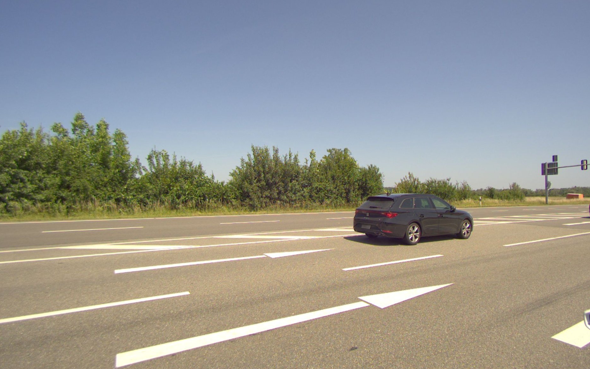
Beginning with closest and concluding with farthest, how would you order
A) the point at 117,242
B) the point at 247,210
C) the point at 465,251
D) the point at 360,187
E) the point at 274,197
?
the point at 465,251
the point at 117,242
the point at 247,210
the point at 274,197
the point at 360,187

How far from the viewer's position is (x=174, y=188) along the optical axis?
64.4 ft

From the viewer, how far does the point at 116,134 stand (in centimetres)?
2040

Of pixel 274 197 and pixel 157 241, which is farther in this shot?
pixel 274 197

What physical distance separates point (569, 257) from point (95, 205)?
19553 mm

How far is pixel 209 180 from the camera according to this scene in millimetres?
22610

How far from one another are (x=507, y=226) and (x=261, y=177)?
1574cm

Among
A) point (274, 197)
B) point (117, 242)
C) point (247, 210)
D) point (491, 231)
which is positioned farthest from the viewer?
point (274, 197)

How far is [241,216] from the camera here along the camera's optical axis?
16.4 metres

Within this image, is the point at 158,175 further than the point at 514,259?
Yes

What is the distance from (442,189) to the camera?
3535 centimetres

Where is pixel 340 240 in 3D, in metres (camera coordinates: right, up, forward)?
(1.31, -1.56, 8.98)

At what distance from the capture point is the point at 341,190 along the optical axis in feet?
87.2

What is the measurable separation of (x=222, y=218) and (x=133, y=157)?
9.77m

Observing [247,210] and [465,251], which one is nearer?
[465,251]

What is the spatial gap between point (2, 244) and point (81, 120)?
577 inches

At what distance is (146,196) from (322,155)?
585 inches

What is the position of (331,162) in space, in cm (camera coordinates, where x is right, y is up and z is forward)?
(351, 204, 2963)

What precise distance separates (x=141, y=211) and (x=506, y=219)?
19841 millimetres

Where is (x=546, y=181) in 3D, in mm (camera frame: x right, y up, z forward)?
(37887, 372, 47060)

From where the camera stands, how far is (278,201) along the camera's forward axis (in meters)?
23.9

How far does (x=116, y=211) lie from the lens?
57.3 ft

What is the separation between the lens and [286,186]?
24.0 meters
